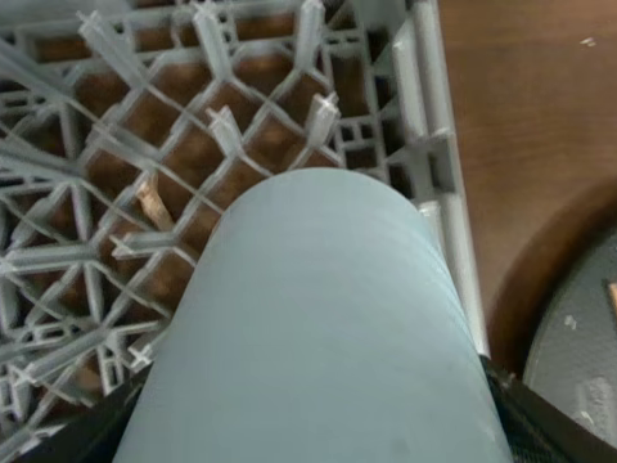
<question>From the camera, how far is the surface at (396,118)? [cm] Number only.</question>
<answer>27.8</answer>
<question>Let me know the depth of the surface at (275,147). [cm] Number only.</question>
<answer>29.7</answer>
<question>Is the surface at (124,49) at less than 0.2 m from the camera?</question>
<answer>no</answer>
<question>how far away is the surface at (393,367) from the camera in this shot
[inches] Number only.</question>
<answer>2.6</answer>
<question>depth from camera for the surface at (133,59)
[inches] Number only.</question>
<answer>10.1</answer>
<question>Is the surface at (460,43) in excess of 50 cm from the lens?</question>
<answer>no</answer>
